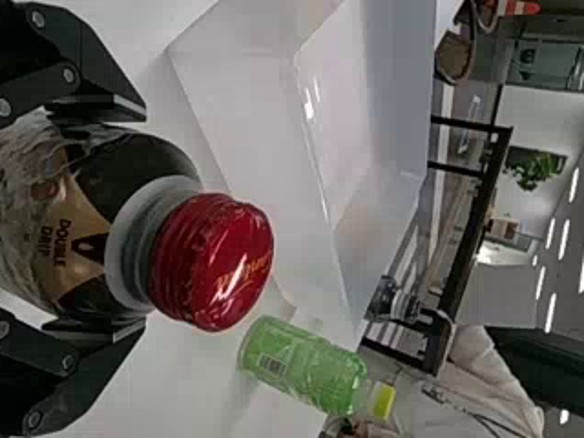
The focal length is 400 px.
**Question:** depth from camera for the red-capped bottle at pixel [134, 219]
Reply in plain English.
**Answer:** Seen from the camera, the red-capped bottle at pixel [134, 219] lies at a depth of 120 mm.

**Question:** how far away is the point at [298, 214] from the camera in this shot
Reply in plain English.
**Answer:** The image puts the point at [298, 214] at a depth of 285 mm.

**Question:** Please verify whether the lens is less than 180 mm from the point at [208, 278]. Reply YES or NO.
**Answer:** YES.

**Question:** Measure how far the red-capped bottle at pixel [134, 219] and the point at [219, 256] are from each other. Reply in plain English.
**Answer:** Going straight from the red-capped bottle at pixel [134, 219] to the point at [219, 256] covers 29 mm.

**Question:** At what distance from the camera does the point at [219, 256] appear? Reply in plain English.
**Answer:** The camera sees the point at [219, 256] at a depth of 114 mm.

